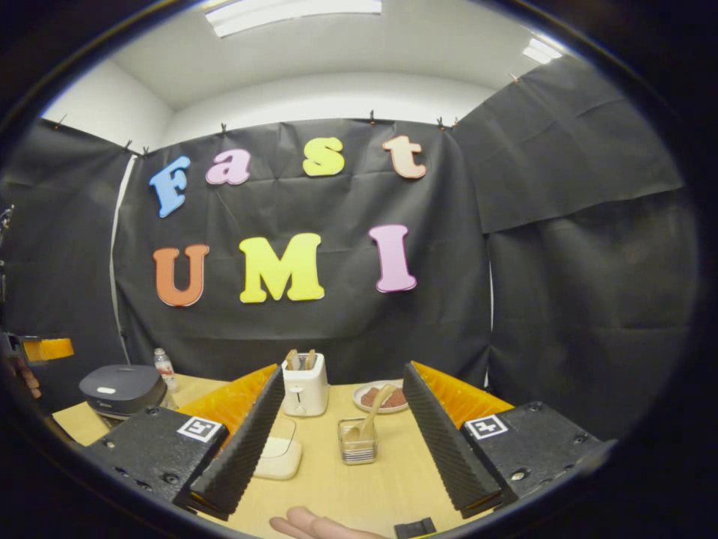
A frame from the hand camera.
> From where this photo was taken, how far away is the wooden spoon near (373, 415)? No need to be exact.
0.41 metres
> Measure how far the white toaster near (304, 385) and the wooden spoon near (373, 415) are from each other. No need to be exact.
0.23 metres
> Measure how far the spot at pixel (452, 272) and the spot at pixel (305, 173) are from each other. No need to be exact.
0.84 metres
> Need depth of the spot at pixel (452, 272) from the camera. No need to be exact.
1.01 metres
